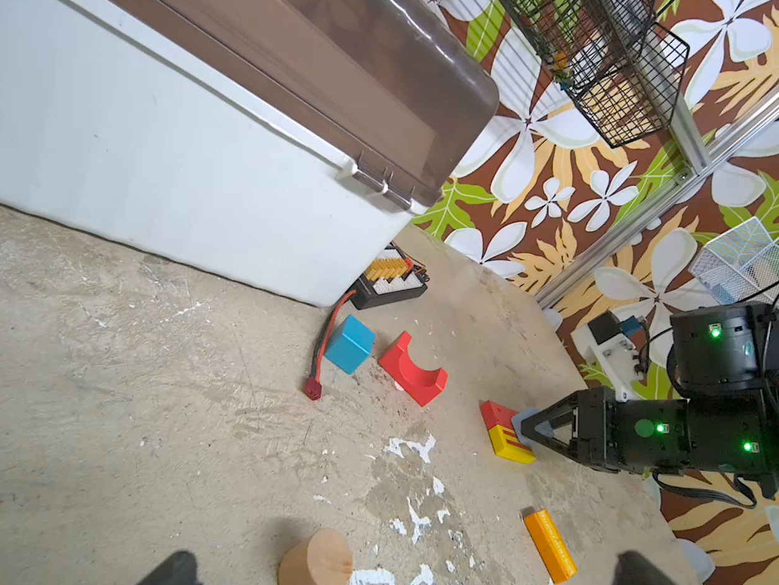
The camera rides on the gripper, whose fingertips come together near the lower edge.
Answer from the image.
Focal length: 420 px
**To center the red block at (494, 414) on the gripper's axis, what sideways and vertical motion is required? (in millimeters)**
104 millimeters right, then 192 millimeters down

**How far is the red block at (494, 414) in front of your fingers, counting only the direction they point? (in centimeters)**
~32.2 centimeters

